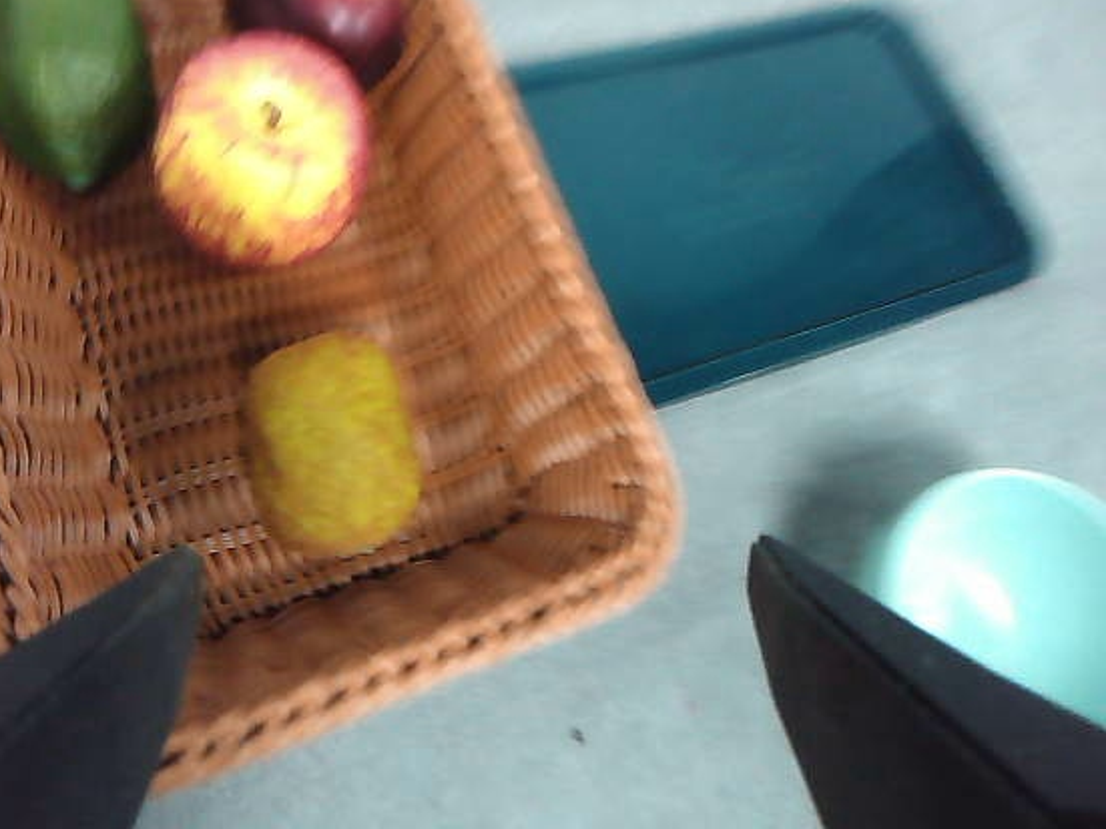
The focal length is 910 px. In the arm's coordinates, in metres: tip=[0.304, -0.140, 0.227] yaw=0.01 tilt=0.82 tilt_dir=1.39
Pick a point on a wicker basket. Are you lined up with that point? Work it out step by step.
Wicker basket: pixel (595, 388)
Spot straight below the gripper: (379, 672)
Offset right in the picture ≈ 0.067 m
Offset up in the picture ≈ 0.090 m
Picture right, in the arm's axes = (cos(yaw), sin(yaw)) = (cos(0.01), sin(0.01)) = (1.000, 0.010)
Picture up, in the arm's axes = (-sin(yaw), cos(yaw)) = (-0.010, 1.000)
Move = offset right * picture right + offset up * picture up = 0.067 * (1.000, 0.010) + 0.090 * (-0.010, 1.000) = (0.066, 0.091) m
New position = tip + move = (0.304, -0.140) + (0.066, 0.091) = (0.370, -0.049) m
Distance to move = sqrt(0.066^2 + 0.091^2) = 0.112 m
Lined up (within 0.02 m)? 0.112 >= 0.02, so no
